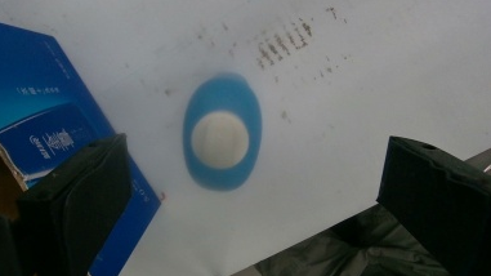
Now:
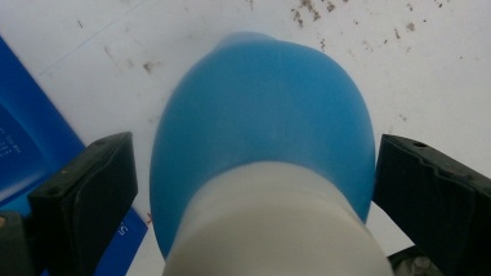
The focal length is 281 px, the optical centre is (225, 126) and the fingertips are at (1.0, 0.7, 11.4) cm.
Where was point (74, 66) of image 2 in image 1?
[120, 91]
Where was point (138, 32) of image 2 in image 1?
[162, 71]
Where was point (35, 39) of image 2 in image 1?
[98, 74]
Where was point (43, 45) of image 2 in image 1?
[102, 78]
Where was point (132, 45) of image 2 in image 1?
[158, 79]
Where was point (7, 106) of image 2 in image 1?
[84, 113]
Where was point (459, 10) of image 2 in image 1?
[357, 61]
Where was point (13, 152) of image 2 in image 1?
[89, 139]
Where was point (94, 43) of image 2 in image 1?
[134, 77]
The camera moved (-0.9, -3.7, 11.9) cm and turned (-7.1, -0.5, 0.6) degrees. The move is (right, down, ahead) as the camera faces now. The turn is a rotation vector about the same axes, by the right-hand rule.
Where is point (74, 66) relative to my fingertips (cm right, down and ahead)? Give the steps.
In image 1: (120, 91)
Lens distortion: small
Corrected for the turn = (120, 91) rotated by (7.1, 0.5, -0.6) degrees = (120, 56)
Parallax in x = 120 − 74 = 46 px
Pixels from centre = 120 − 225 = -105 px
Depth = (focal length × move right − pixels from centre × move ahead) / parallax = (281 × (-0.9) − (-105) × 11.9) / 46 = (-252.9 − (-1249.5)) / 46 = 996.6 / 46 = 21.7 cm
Right of the camera ≈ -11.8 cm
Down from the camera ≈ -4.7 cm
Offset = (right, down, depth) − fingertips = (-11.8, -4.7, 21.7) − (1.0, 0.7, 11.4) = (-12.8, -5.4, 10.3) cm
Between the fingers? no
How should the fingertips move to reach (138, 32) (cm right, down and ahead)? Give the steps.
In image 1: (162, 71)
Lens distortion: small
Corrected for the turn = (162, 71) rotated by (7.1, 0.5, -0.6) degrees = (162, 35)
Parallax in x = 162 − 138 = 24 px
Pixels from centre = 162 − 225 = -63 px
Depth = (focal length × move right − pixels from centre × move ahead) / parallax = (281 × (-0.9) − (-63) × 11.9) / 24 = (-252.9 − (-749.7)) / 24 = 496.8 / 24 = 20.7 cm
Right of the camera = (x − centre x) × depth / focal length = (138 − 225) × 20.7 / 281 = -6.4 cm
Down from the camera = (y − centre y) × depth / focal length = (32 − 126) × 20.7 / 281 = -6.9 cm
Offset = (right, down, depth) − fingertips = (-6.4, -6.9, 20.7) − (1.0, 0.7, 11.4) = (-7.4, -7.6, 9.3) cm
Between the fingers? no
